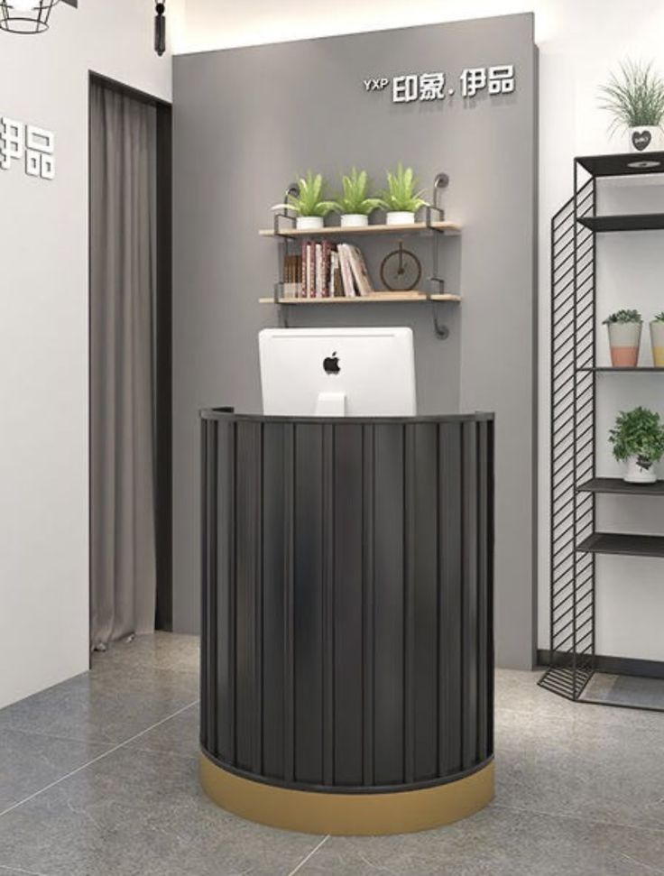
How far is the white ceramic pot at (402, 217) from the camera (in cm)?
493.0
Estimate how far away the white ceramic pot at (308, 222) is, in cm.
509.4
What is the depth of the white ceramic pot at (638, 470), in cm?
460.5
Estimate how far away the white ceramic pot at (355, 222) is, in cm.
502.3
